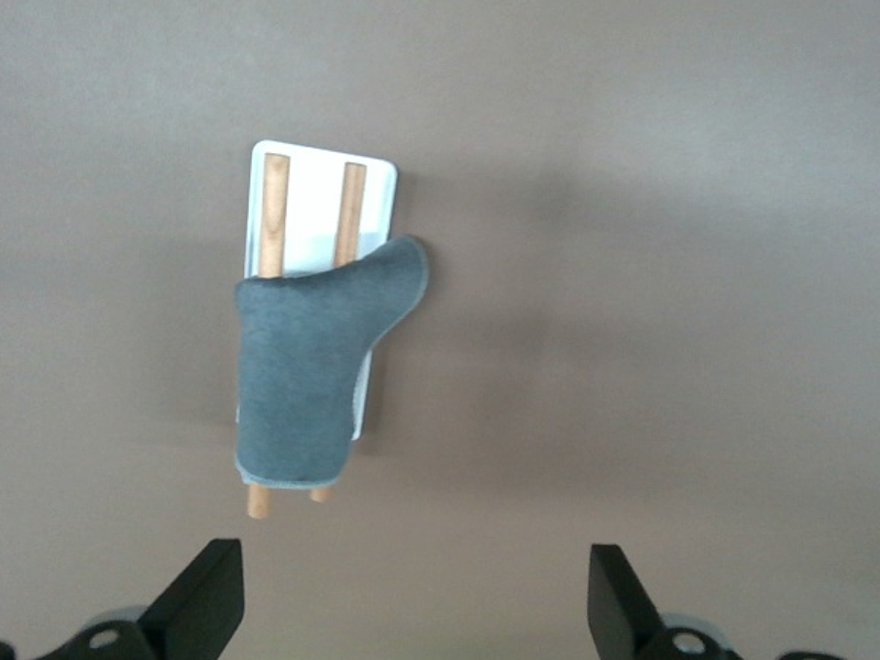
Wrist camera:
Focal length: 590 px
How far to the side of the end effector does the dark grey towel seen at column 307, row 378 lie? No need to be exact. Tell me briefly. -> Probably 8 cm left.
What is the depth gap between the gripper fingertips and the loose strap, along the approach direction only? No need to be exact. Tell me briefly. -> I'd need a view that shows the loose strap, and this one doesn't.
